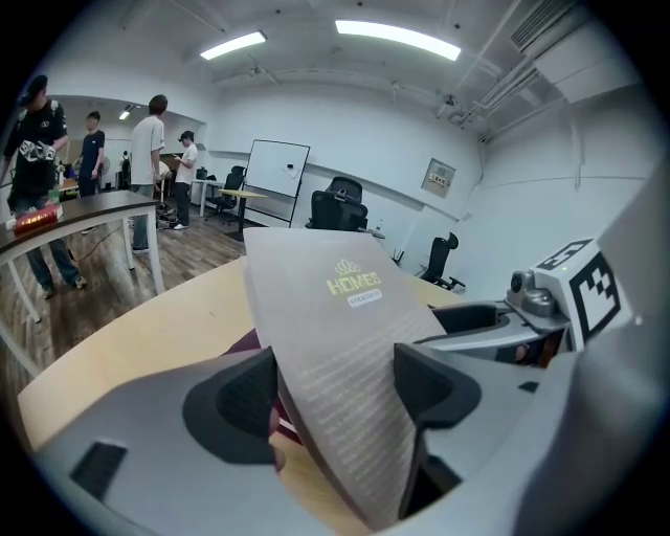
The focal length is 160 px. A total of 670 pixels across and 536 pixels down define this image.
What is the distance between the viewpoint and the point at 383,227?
8.544 ft

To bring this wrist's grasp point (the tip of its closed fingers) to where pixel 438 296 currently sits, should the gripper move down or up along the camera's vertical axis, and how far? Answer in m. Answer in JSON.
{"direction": "down", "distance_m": 0.066}

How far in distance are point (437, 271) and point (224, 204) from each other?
147.99 inches

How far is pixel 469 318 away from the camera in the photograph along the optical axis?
0.148 m

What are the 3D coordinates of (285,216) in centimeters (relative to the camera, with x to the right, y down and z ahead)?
(-96.3, -103.6, 285.1)

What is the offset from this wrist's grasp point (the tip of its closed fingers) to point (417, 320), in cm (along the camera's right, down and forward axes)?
(6.2, -1.0, 1.3)

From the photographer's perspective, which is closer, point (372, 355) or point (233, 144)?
point (372, 355)

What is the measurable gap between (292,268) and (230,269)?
1.056 ft

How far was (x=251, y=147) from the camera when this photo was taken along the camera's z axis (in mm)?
2476

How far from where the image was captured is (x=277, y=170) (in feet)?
7.882

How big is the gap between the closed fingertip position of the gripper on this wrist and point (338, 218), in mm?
1368

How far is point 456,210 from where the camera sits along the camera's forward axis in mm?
2152

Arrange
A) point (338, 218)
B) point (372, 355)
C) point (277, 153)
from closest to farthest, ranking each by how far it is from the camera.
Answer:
point (372, 355) < point (338, 218) < point (277, 153)

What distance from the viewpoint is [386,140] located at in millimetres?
2039

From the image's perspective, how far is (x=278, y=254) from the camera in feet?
0.332

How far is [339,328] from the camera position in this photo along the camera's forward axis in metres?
0.094

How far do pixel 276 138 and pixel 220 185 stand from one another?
152.6cm

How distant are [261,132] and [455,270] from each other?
4239 millimetres

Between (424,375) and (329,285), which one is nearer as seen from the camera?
(424,375)

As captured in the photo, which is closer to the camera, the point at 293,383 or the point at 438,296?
the point at 293,383

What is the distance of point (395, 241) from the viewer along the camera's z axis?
2636 millimetres

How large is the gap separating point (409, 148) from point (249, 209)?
10.601 ft

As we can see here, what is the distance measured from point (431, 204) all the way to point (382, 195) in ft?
2.715

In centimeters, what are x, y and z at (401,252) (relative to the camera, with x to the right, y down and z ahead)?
(112.8, -29.9, 258.1)

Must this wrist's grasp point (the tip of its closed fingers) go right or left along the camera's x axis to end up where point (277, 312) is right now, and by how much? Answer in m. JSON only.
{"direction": "left", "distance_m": 0.039}

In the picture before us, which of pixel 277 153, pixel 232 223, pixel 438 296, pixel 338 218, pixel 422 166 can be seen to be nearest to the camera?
pixel 438 296

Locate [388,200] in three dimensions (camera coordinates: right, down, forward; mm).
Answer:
(886, -1165, 2431)
